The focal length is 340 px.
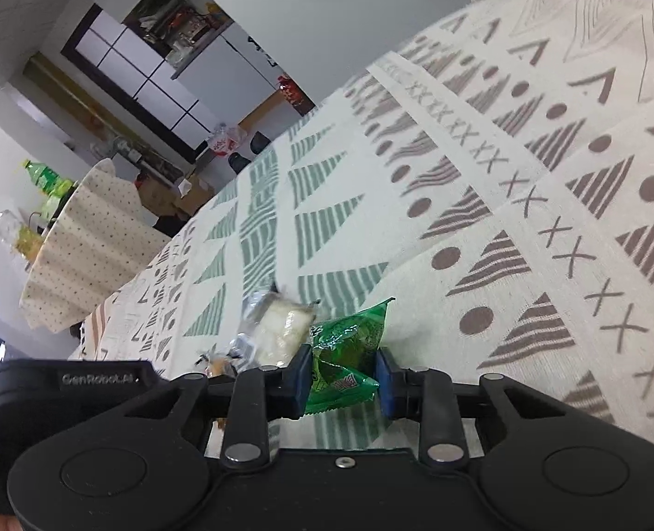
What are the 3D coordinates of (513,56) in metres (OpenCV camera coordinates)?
(0.158, -0.183, 0.226)

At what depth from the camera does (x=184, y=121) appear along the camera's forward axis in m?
2.821

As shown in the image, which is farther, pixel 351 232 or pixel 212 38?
pixel 212 38

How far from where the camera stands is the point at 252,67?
2.150 meters

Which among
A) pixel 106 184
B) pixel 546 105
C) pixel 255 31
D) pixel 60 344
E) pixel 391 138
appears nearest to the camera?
pixel 546 105

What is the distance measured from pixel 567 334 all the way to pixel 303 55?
1371 mm

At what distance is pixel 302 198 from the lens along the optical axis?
0.332 meters

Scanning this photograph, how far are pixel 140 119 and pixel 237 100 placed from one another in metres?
1.136

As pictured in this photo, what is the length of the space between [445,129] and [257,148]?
1749 millimetres

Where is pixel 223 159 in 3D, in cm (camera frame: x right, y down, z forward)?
(-77.1, -78.2, 240.4)

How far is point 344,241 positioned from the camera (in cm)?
25.2

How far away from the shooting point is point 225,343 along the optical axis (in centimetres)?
29.0

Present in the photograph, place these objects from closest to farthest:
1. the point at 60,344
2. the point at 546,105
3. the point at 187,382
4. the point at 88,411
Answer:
the point at 187,382 → the point at 88,411 → the point at 546,105 → the point at 60,344

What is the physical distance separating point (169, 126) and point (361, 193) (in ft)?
10.551

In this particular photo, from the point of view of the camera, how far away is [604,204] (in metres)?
0.128

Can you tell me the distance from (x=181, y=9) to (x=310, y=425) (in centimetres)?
305.6

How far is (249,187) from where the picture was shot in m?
0.463

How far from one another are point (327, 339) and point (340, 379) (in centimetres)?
1.7

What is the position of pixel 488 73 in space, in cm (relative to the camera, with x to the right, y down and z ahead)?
(13.5, -16.5, 23.9)

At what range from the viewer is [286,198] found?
355 millimetres

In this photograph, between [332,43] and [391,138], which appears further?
[332,43]

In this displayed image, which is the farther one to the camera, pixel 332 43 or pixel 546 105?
pixel 332 43

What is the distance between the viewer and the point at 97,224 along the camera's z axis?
78.6 centimetres
